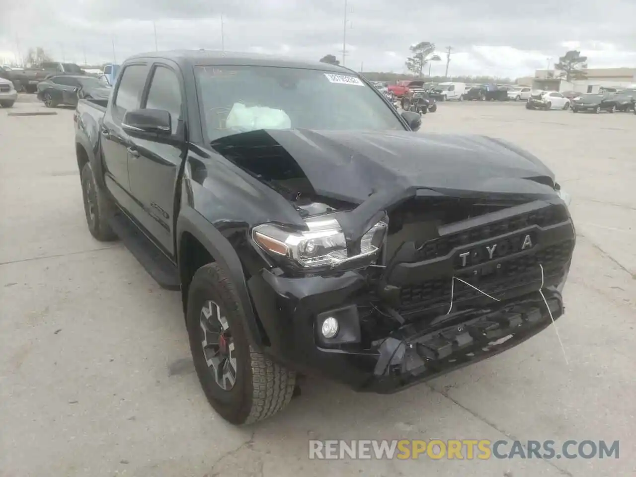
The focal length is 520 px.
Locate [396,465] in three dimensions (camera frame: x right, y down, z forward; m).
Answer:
(0.37, 1.06, 2.44)

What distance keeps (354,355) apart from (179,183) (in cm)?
144

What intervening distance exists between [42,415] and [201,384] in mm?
820

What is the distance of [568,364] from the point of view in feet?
10.7

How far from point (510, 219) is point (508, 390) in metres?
1.18

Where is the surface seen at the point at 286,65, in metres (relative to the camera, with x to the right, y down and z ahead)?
(-0.22, -1.21, 3.63)

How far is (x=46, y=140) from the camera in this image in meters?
13.3

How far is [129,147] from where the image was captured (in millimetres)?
3830

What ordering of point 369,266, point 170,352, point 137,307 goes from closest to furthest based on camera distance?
1. point 369,266
2. point 170,352
3. point 137,307

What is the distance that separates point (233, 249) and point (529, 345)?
228 cm

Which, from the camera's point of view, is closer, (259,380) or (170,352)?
(259,380)

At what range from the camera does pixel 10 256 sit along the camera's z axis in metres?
4.96

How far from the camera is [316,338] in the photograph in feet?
6.84

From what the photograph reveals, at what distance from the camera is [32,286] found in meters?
4.27

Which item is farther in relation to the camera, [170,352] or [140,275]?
[140,275]

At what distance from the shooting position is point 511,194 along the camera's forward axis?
240 cm

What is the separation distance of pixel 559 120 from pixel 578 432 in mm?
26971

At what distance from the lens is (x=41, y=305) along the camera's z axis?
395 centimetres

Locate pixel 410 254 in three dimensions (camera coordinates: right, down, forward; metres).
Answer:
(0.39, 0.07, 2.20)

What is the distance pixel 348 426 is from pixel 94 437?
1263mm

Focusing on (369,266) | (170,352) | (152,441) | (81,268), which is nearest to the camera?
(369,266)

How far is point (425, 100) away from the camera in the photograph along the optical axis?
2870 cm

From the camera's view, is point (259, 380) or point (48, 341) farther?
point (48, 341)
